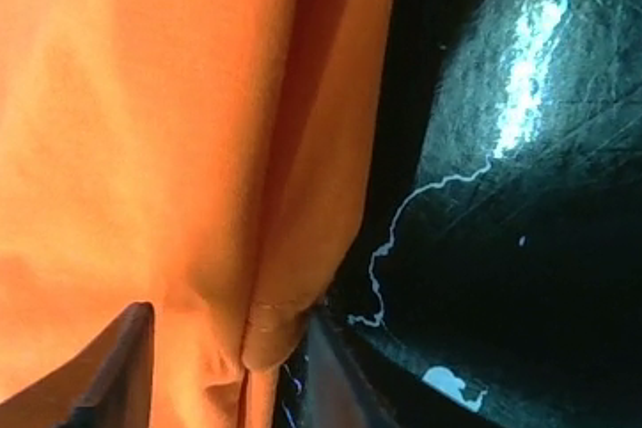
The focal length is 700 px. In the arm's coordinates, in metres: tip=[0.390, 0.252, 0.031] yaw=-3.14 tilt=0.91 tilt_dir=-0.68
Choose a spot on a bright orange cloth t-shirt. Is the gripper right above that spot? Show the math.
Bright orange cloth t-shirt: at (107, 9)
Where the gripper would land: (229, 320)
Offset right in the image ~ -0.016 m
Offset up in the image ~ 0.063 m
Image right, in the arm's axes = (cos(yaw), sin(yaw)) = (cos(-3.14), sin(-3.14)) = (-1.000, -0.002)
Image up, in the arm's axes = (-sin(yaw), cos(yaw)) = (0.002, -1.000)
Move = offset right * image right + offset up * image up = -0.016 * (-1.000, -0.002) + 0.063 * (0.002, -1.000) = (0.016, -0.063) m
Goal = tip + move = (0.390, 0.252) + (0.016, -0.063) = (0.406, 0.189) m
Distance to move = sqrt(0.016**2 + (-0.063)**2) = 0.065 m
Lined up (within 0.02 m)? 0.065 >= 0.02, so no
